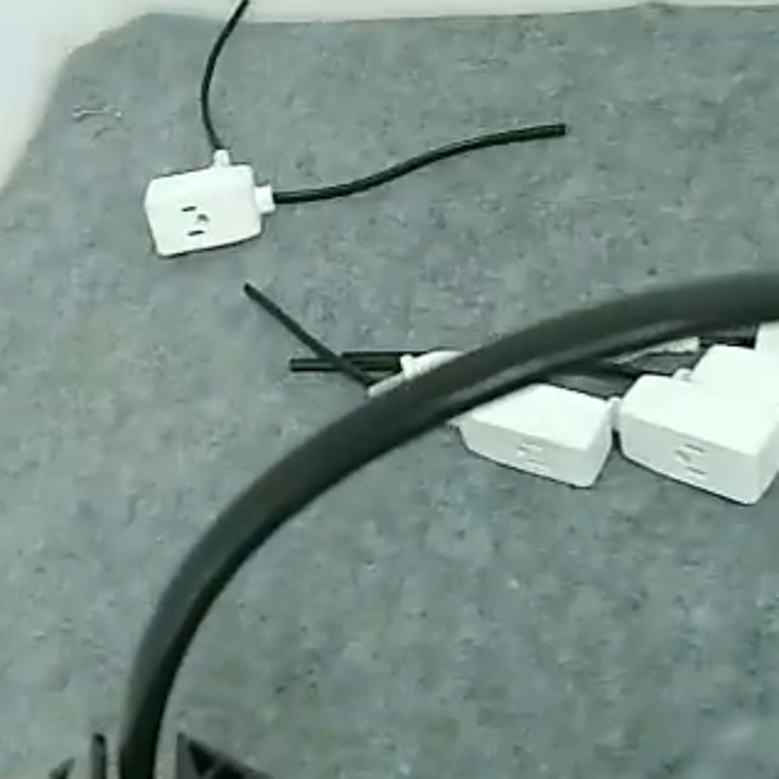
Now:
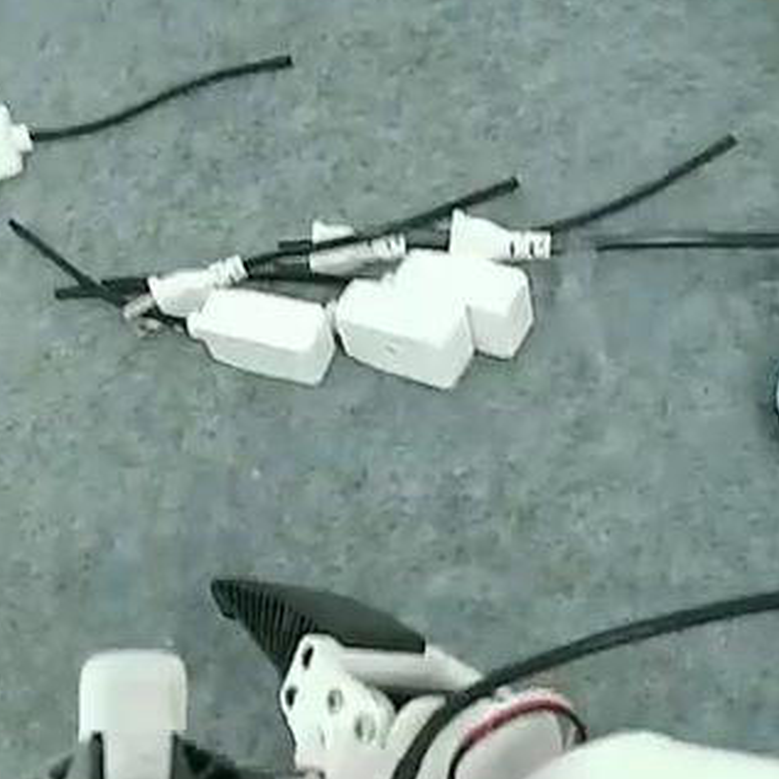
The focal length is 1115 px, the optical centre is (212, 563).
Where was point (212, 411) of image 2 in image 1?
[462, 508]
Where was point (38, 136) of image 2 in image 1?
[280, 198]
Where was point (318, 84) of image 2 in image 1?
[595, 156]
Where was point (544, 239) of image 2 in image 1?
out of view
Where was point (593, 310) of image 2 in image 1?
out of view
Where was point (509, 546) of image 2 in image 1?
out of view
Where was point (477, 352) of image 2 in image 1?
out of view
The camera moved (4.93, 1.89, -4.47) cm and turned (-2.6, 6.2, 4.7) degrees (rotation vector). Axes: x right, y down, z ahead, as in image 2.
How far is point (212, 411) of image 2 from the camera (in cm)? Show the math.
Same point in image 1: (462, 508)
Lens distortion: small
Corrected for the turn = (462, 508) rotated by (2.6, -6.2, -4.7) degrees = (331, 443)
Disparity in x = 331 - 212 = 119 px
Pixels from centre = 331 - 212 = 119 px
Depth = (focal length · move right - pixels from centre · move ahead) / disparity = (1115 · 4.93 - 119 · (-4.47)) / 119 = (5496.95 - (-531.93)) / 119 = 6028.88 / 119 = 50.7 cm
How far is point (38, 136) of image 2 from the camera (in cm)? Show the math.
Same point in image 1: (280, 198)
Lens distortion: small
Corrected for the turn = (280, 198) rotated by (2.6, -6.2, -4.7) degrees = (127, 141)
Disparity in x = 127 - 38 = 89 px
Pixels from centre = 127 - 212 = -85 px
Depth = (focal length · move right - pixels from centre · move ahead) / disparity = (1115 · 4.93 - (-85) · (-4.47)) / 89 = (5496.95 - 379.95) / 89 = 5117 / 89 = 57.5 cm
